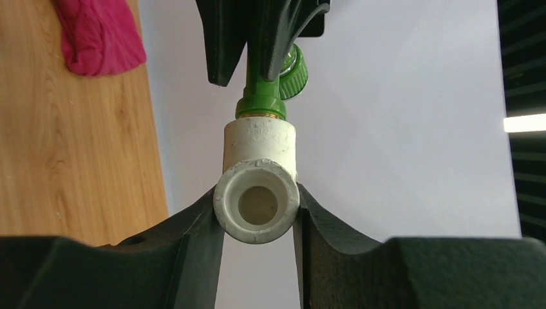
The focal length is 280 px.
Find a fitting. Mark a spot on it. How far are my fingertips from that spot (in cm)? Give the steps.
Where the fingertips would meet: at (259, 189), depth ~ 14.9 cm
Fitting: at (256, 192), depth ~ 12.2 cm
Ahead = object depth - fingertip depth = 12.2 - 14.9 = -2.7 cm
Right of the fingertips ~ 0.0 cm
Down from the fingertips ~ -0.2 cm
Straight-line distance = sqrt(ahead**2 + right**2 + down**2) = sqrt((-2.7)**2 + 0.0**2 + (-0.2)**2) = 2.7 cm
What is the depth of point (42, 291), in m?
0.031
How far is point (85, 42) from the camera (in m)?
0.404
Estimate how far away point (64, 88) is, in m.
0.396
